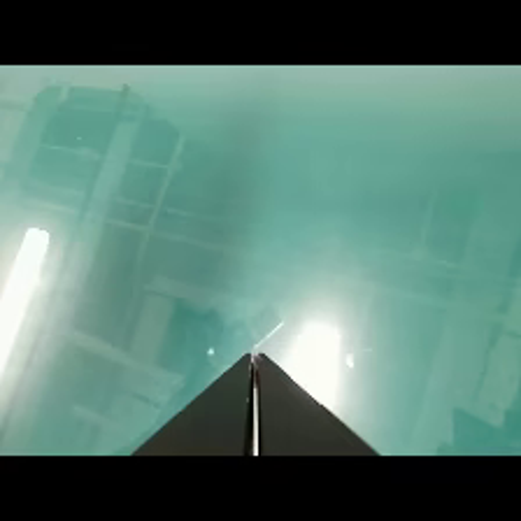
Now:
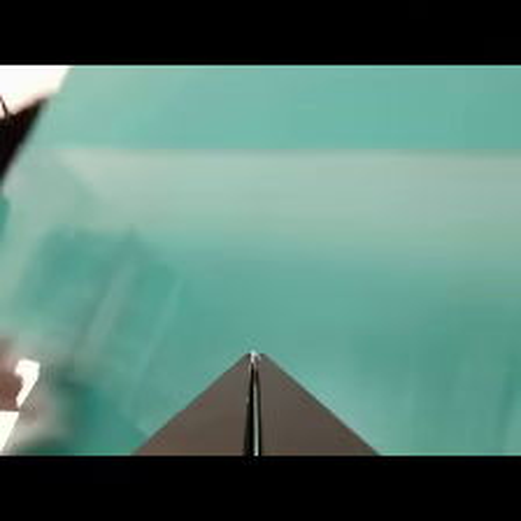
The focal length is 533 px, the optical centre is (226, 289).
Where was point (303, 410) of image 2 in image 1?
on the gripper
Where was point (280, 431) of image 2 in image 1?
on the gripper
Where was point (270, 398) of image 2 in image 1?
on the gripper
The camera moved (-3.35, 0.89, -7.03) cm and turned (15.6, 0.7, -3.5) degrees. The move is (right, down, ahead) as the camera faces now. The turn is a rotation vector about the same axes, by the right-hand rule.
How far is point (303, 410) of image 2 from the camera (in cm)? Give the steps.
Same point in image 1: it moves with the camera, so can't triangulate
Depth by eye: about 12.7 cm
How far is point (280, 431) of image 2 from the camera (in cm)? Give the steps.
Same point in image 1: it moves with the camera, so can't triangulate
Depth by eye: about 12.3 cm
